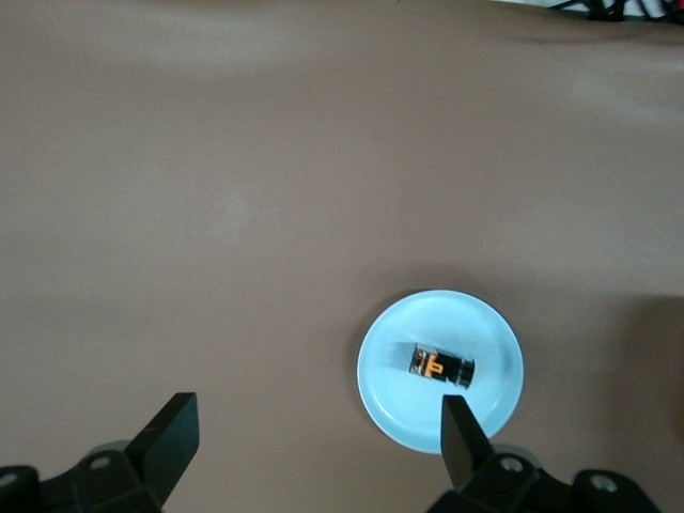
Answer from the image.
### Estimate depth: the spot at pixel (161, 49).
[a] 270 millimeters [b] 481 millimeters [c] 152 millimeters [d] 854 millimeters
[b]

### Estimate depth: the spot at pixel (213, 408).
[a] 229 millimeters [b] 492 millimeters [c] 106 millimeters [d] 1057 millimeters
[b]

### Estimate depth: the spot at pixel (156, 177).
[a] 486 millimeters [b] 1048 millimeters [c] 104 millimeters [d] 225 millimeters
[a]

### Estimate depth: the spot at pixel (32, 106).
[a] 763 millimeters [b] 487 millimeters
[b]

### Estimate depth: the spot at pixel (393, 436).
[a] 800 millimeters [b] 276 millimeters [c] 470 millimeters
[c]

